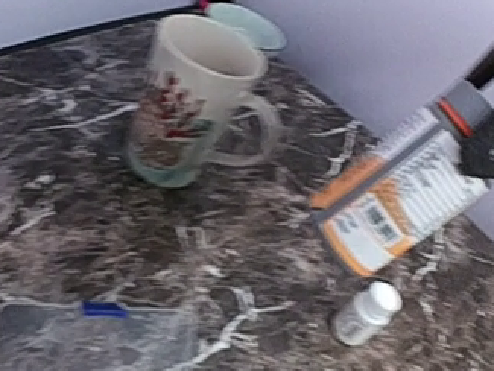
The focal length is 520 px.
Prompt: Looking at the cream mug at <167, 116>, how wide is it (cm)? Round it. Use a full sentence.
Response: A gripper closing on the cream mug at <167, 116> needs an opening of about 12 centimetres.

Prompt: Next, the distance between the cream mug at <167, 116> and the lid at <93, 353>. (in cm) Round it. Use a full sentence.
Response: The straight-line distance between the cream mug at <167, 116> and the lid at <93, 353> is 20 centimetres.

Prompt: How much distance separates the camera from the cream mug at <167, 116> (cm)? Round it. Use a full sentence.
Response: From the viewpoint of this photo, the cream mug at <167, 116> is 43 centimetres away.

